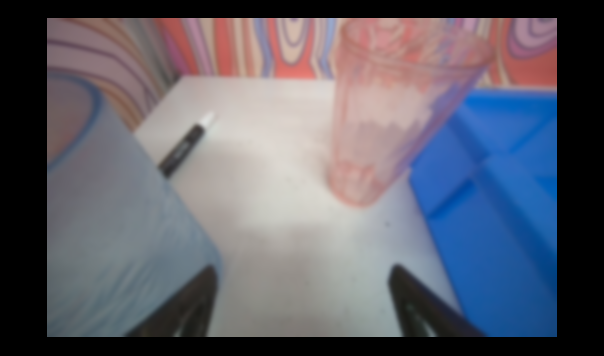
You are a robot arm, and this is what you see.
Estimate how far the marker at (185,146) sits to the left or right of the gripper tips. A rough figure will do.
Left: 147 mm
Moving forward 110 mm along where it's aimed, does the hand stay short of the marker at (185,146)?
Yes
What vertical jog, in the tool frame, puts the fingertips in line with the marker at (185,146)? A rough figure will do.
Up: 16 mm
